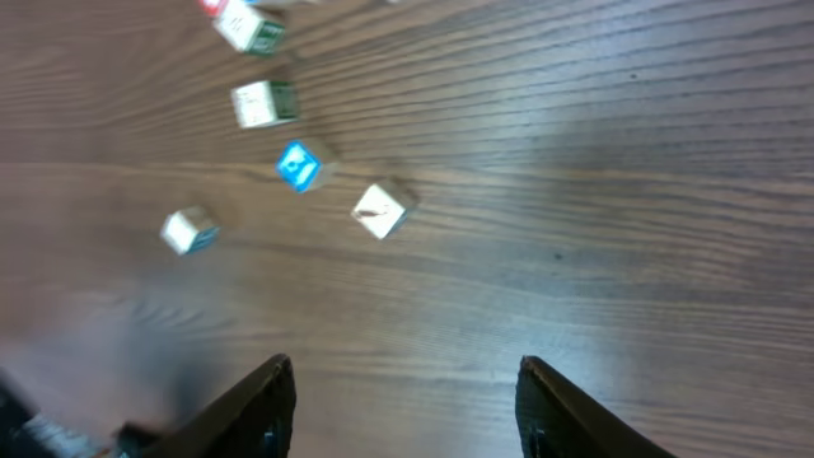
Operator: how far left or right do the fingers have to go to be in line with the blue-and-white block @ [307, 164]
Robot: left by 7.3 centimeters
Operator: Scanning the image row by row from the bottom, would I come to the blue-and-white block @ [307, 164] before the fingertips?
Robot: no
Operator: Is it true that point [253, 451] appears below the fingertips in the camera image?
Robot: yes
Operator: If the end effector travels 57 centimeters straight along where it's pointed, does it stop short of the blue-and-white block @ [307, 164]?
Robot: no
